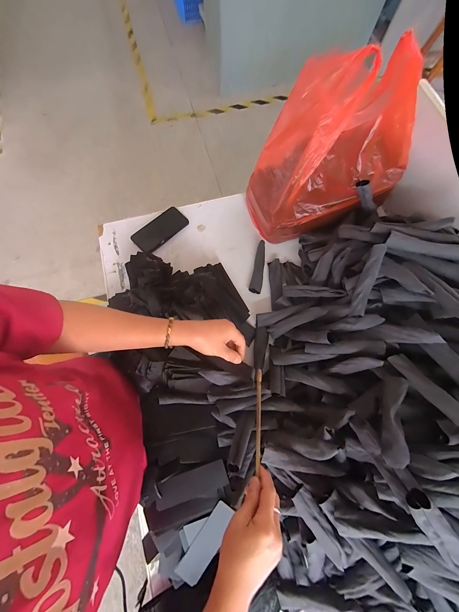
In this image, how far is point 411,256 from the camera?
0.479 metres

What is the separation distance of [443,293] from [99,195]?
200.1 cm

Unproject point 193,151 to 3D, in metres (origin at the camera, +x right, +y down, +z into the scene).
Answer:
(-0.300, -1.288, 1.961)

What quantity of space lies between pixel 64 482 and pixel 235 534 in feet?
0.766

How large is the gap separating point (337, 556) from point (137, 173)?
2.260m

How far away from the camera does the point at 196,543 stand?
458 mm

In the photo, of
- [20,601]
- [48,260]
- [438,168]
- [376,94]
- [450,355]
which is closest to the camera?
[20,601]

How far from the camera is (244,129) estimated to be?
1870mm

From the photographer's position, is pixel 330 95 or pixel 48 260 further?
pixel 48 260

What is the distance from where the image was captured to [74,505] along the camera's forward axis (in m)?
0.222

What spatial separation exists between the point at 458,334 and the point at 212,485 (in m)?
0.553

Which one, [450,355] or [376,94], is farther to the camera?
[376,94]

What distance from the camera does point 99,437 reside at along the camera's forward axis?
0.304m

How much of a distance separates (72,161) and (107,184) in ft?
0.836

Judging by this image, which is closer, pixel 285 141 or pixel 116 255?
pixel 285 141

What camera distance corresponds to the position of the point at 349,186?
57.7 centimetres

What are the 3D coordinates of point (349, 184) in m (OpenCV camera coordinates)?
(0.294, -0.295, 0.575)

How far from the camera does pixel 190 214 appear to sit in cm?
73.3

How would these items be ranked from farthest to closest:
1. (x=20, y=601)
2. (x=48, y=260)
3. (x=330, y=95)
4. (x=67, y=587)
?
(x=48, y=260)
(x=330, y=95)
(x=67, y=587)
(x=20, y=601)

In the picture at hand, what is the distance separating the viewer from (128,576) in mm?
1027

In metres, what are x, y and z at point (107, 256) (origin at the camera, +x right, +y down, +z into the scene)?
(-0.354, -0.143, 0.684)

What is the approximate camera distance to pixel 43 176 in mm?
1631

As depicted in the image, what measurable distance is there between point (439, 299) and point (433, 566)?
0.407 meters
